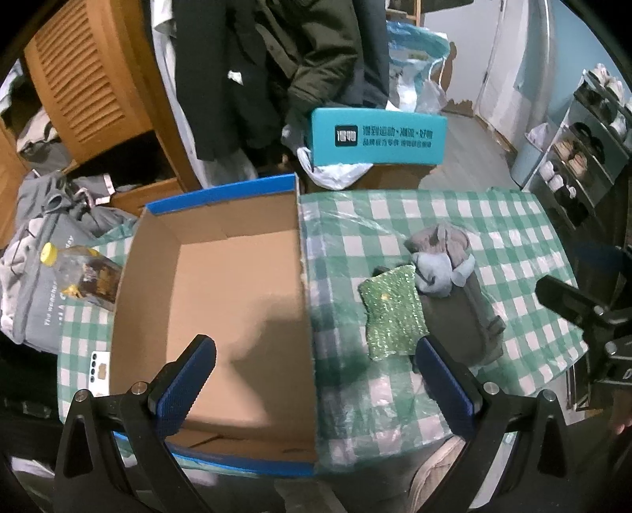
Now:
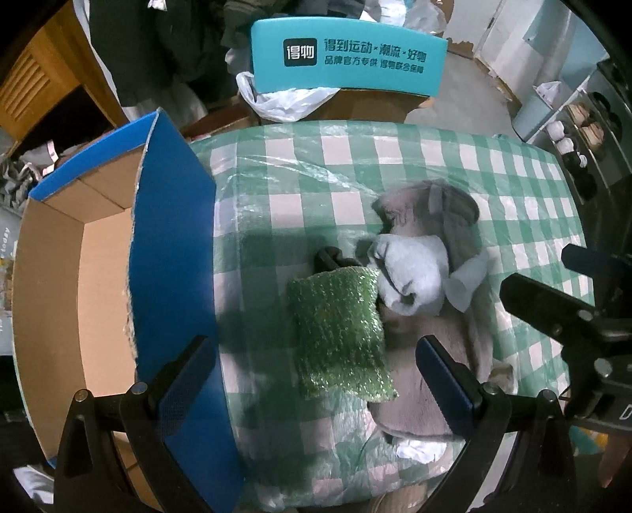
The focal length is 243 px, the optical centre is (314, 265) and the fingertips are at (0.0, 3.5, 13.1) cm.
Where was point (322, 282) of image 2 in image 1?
[384, 277]
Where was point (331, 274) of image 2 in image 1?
[389, 272]
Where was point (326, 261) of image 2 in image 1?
[382, 270]
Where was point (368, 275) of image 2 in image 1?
[410, 269]
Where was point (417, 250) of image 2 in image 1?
[434, 258]
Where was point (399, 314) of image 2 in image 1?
[427, 292]
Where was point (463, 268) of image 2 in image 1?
[460, 266]
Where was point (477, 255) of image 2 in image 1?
[467, 259]
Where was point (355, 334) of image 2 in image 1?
[406, 307]
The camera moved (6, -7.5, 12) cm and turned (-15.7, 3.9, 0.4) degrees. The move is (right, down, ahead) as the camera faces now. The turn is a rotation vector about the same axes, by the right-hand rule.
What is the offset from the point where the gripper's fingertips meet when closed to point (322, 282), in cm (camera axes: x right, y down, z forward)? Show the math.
Same point in image 1: (384, 277)
Lens distortion: small
With the camera's turn undone = (384, 277) rotated by (15.7, -3.9, -0.4) degrees = (368, 209)
Shift in y = 209 − 282 = -73 px
Pixels from centre = 209 − 265 = -56 px
Depth = (focal length × move down − pixels from centre × move ahead) ÷ shift = (243 × (-7.5) − (-56) × 12) ÷ (-73) = (-1822.5 − (-672)) ÷ (-73) = -1150.5 ÷ (-73) = 15.8 cm
Right of the camera = (x − centre x) × depth ÷ focal length = (322 − 314) × 15.8 ÷ 243 = 0.5 cm
Down from the camera = (y − centre y) × depth ÷ focal length = (282 − 265) × 15.8 ÷ 243 = 1.1 cm
From the fingertips = (right, down, depth) − fingertips = (0.5, 1.1, 15.8) − (0.0, 3.5, 13.1) = (0.5, -2.4, 2.7) cm
Between the fingers? no
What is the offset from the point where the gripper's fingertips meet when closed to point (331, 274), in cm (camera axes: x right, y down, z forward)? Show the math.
Same point in image 1: (389, 272)
Lens distortion: small
With the camera's turn undone = (389, 272) rotated by (15.7, -3.9, -0.4) degrees = (373, 204)
Shift in y = 204 − 274 = -70 px
Pixels from centre = 204 − 265 = -61 px
Depth = (focal length × move down − pixels from centre × move ahead) ÷ shift = (243 × (-7.5) − (-61) × 12) ÷ (-70) = (-1822.5 − (-732)) ÷ (-70) = -1090.5 ÷ (-70) = 15.6 cm
Right of the camera = (x − centre x) × depth ÷ focal length = (331 − 314) × 15.6 ÷ 243 = 1.1 cm
Down from the camera = (y − centre y) × depth ÷ focal length = (274 − 265) × 15.6 ÷ 243 = 0.6 cm
From the fingertips = (right, down, depth) − fingertips = (1.1, 0.6, 15.6) − (0.0, 3.5, 13.1) = (1.1, -2.9, 2.5) cm
Between the fingers? no
